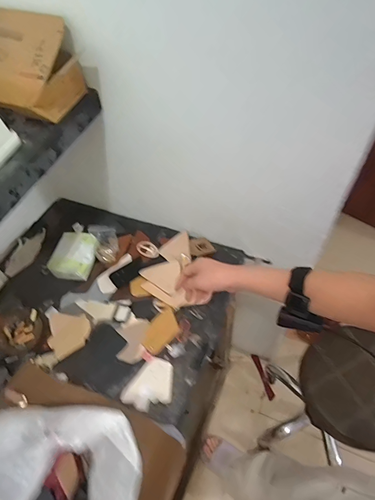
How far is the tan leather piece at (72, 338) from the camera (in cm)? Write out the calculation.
Endpoints: (59, 312), (59, 359)
Actual size ≈ 11.2 cm
Size in pixels = 359 − 312 = 47 px
Focal length ≈ 320 px
Distance = focal length × actual size / size in pixels = 320 × 11.2 / 47 = 76.3 cm
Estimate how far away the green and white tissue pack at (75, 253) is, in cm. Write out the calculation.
Endpoints: (47, 262), (94, 262)
Actual size ≈ 12.5 cm
Size in pixels = 94 − 47 = 47 px
Distance = focal length × actual size / size in pixels = 320 × 12.5 / 47 = 85.1 cm
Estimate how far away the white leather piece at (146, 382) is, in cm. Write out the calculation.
Endpoints: (146, 362), (146, 412)
Actual size ≈ 10.5 cm
Size in pixels = 412 − 362 = 50 px
Distance = focal length × actual size / size in pixels = 320 × 10.5 / 50 = 67.2 cm
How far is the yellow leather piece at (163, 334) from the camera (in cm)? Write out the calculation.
Endpoints: (143, 347), (175, 316)
Actual size ≈ 10.3 cm
Size in pixels = √((175 − 143)² + (347 − 316)²) = 45 px
Distance = focal length × actual size / size in pixels = 320 × 10.3 / 45 = 73.2 cm
